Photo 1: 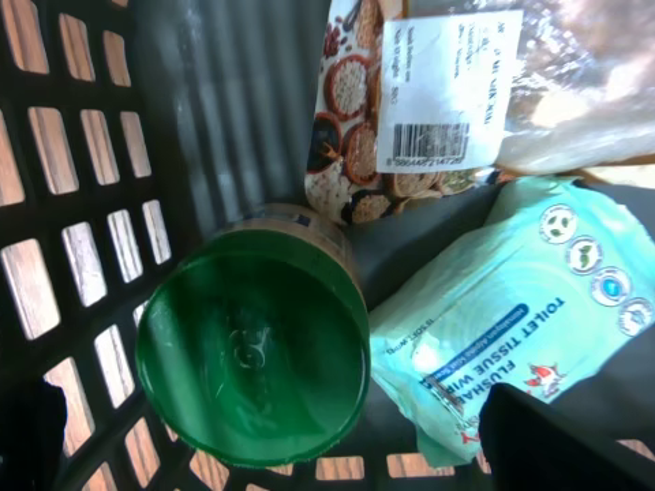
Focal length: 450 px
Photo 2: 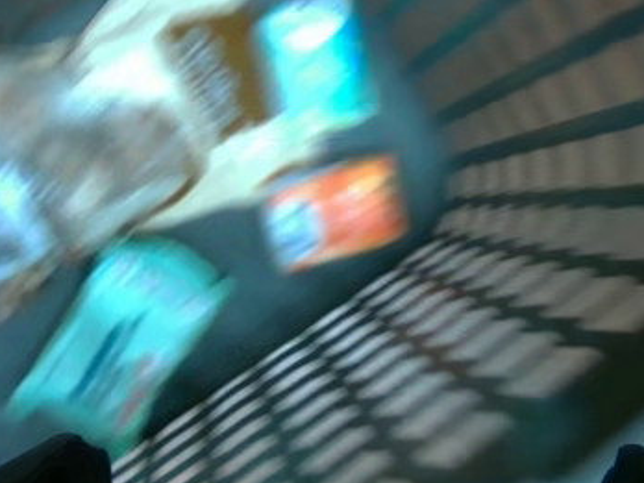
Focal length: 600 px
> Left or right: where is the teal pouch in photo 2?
left
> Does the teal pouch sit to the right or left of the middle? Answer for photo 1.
right
